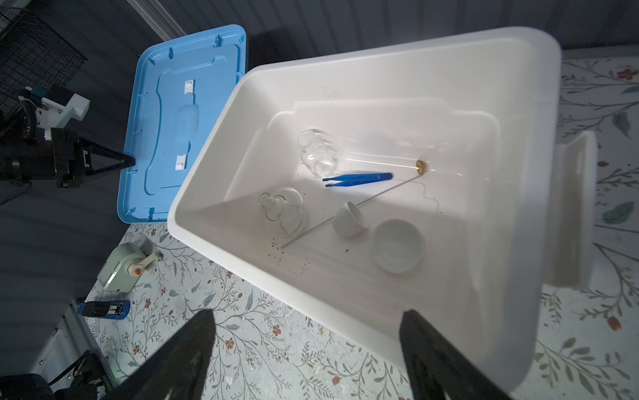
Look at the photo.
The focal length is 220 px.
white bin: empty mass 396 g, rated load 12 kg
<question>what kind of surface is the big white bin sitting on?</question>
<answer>a white cloth or covering with a floral print</answer>
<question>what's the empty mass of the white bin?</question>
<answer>396 g</answer>
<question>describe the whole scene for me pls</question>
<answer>A large white plastic bin sits on a floral-patterned surface, holding clear glassware, blue tweezers, a thin rod and a couple of small white cups or dishes. A blue lid-like plastic panel lies behind it to the left, near part of another dark robotic gripper. Two dark gripper fingers show at the bottom edge.</answer>
<question>How much approach distance remains between the fingertips and the thin brass-tipped rod at 389,189? Roughly is fine. Reply in plain English.</question>
<answer>24 cm ahead.</answer>
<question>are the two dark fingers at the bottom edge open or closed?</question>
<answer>The gripper is open, with a clear gap between its fingers.</answer>
<question>What lateral correction lines the TCP up with the thin brass-tipped rod at 389,189? Roughly is fine. Reply in plain English.</question>
<answer>For the thin brass-tipped rod at 389,189: 13 cm right.</answer>
